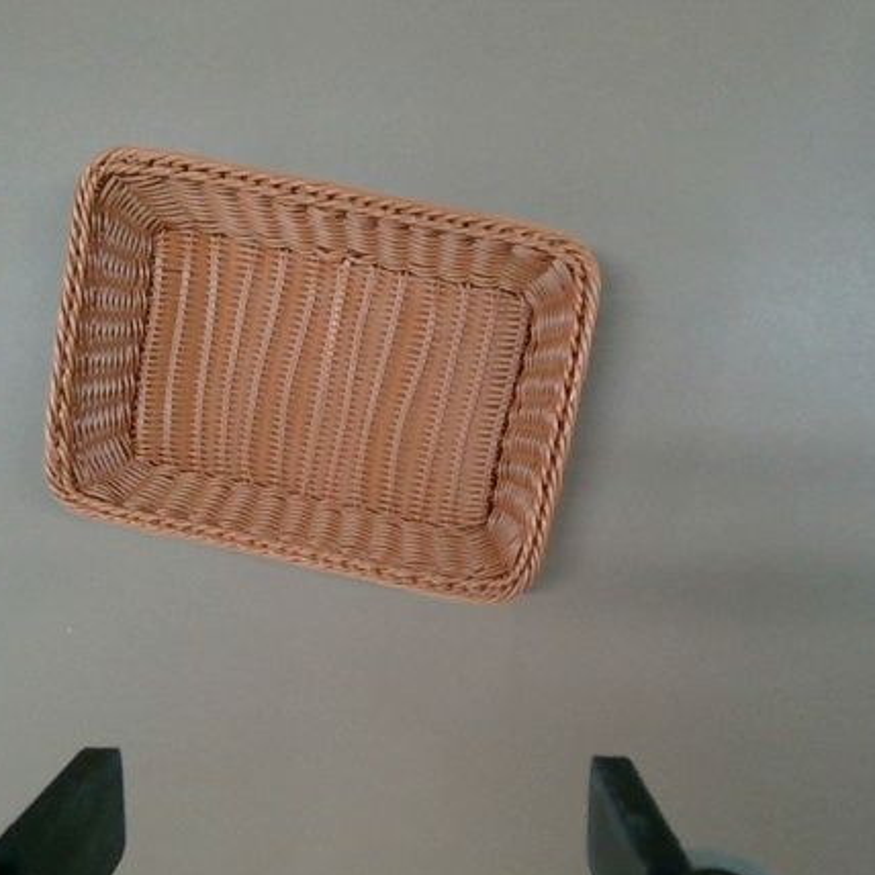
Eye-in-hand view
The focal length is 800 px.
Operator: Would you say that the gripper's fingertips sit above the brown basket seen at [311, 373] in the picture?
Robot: No.
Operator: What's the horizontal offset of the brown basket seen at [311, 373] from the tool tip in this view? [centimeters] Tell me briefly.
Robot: 5.9 cm left or so.
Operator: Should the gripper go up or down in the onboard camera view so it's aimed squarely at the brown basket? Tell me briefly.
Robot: Needs to go up.
